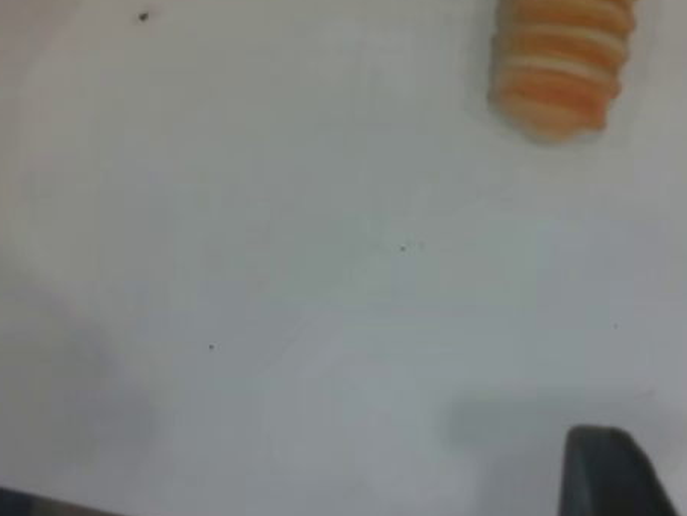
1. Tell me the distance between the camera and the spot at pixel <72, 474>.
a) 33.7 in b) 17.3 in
b
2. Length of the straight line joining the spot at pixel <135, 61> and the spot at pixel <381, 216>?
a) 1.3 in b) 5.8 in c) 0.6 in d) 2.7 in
b
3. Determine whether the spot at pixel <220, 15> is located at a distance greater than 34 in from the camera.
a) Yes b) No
b
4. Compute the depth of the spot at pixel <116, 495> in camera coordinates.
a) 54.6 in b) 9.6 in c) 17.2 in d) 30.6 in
c
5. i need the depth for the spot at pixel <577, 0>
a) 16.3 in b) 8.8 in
a
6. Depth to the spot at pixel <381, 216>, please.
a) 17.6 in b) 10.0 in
a
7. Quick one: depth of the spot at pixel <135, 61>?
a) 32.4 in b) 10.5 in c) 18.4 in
c
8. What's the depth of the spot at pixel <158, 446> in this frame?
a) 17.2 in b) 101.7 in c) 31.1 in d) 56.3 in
a
